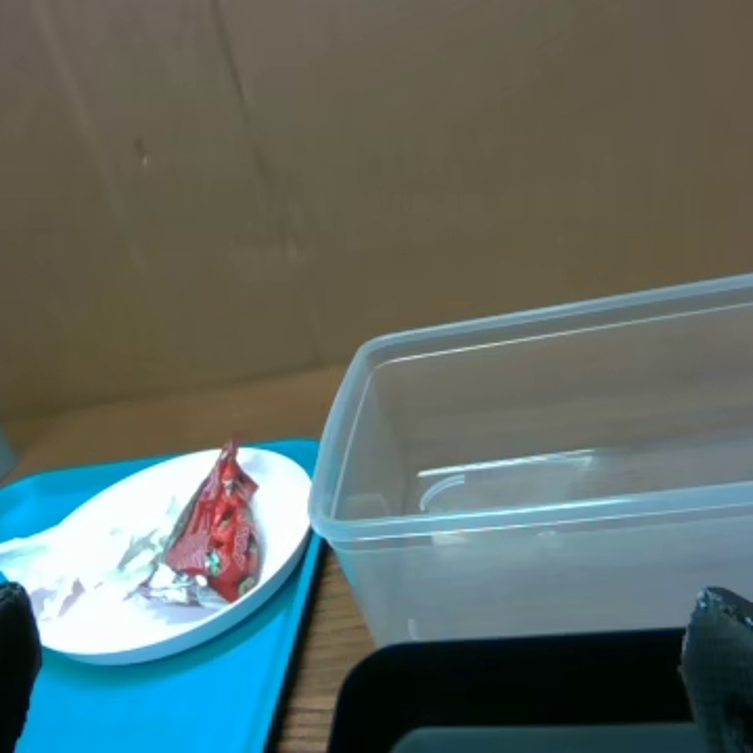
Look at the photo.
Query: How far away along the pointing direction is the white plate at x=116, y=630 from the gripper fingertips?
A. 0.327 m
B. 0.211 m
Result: B.
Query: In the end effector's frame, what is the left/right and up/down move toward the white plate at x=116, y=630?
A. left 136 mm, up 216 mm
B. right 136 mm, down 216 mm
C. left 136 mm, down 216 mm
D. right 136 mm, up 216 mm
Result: C.
